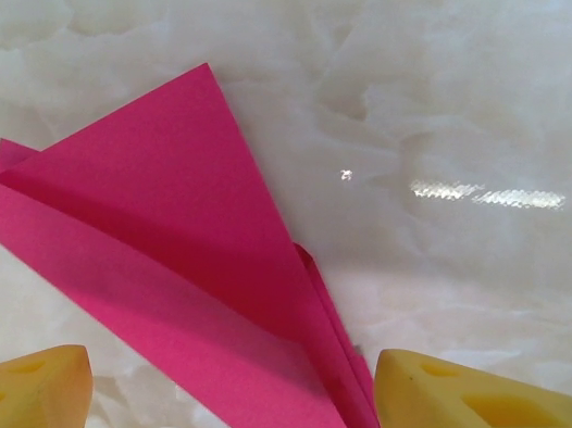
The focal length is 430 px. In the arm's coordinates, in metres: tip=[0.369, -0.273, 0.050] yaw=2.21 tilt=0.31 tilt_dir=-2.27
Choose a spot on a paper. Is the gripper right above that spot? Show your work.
Paper: pixel (146, 216)
Going straight down, the gripper lands at: (241, 311)
Offset right in the picture: about -0.028 m
Offset up in the picture: about 0.027 m
Picture right, in the arm's axes = (cos(yaw), sin(yaw)) = (cos(2.21), sin(2.21)) = (-0.597, 0.803)
Picture up, in the arm's axes = (-sin(yaw), cos(yaw)) = (-0.803, -0.597)
Move = offset right * picture right + offset up * picture up = -0.028 * (-0.597, 0.803) + 0.027 * (-0.803, -0.597) = (-0.005, -0.039) m
Target = tip + move = (0.369, -0.273) + (-0.005, -0.039) = (0.364, -0.312) m
Distance to move = sqrt((-0.005)^2 + (-0.039)^2) = 0.039 m
Lined up (within 0.02 m)? 0.039 >= 0.02, so no
